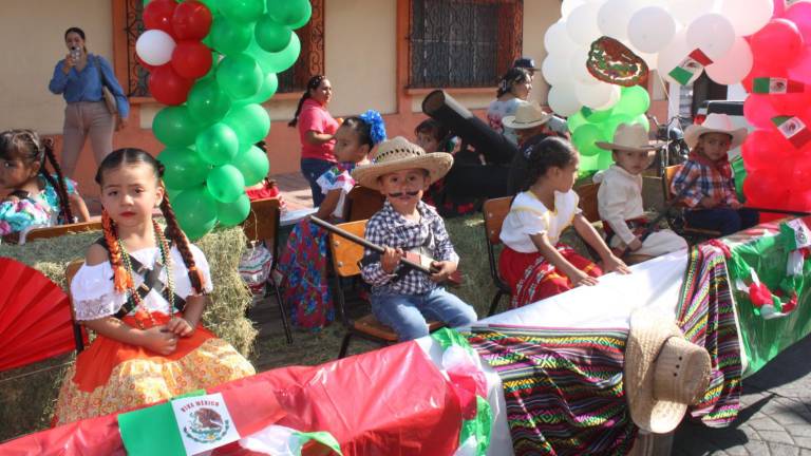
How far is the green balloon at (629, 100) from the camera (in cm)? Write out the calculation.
Edge pixels: (613, 105), (649, 105)
Actual size ~ 30.8 cm
Apparent size = 649 - 613 = 36 px
Focal length ~ 830 px
Distance = focal length * actual size / apparent size = 830 * 30.8 / 36 = 710.1 cm
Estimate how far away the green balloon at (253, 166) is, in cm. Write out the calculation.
Edge pixels: (244, 150), (262, 180)
Actual size ~ 19.5 cm
Apparent size = sqrt((262 - 244)**2 + (180 - 150)**2) = 35 px
Distance = focal length * actual size / apparent size = 830 * 19.5 / 35 = 462.4 cm
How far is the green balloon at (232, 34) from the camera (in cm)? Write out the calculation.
Edge pixels: (206, 38), (252, 38)
Actual size ~ 24.0 cm
Apparent size = 252 - 206 = 46 px
Distance = focal length * actual size / apparent size = 830 * 24.0 / 46 = 433.0 cm
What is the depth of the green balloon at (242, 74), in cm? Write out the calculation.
Edge pixels: (215, 76), (263, 76)
Actual size ~ 24.9 cm
Apparent size = 263 - 215 = 48 px
Distance = focal length * actual size / apparent size = 830 * 24.9 / 48 = 430.6 cm
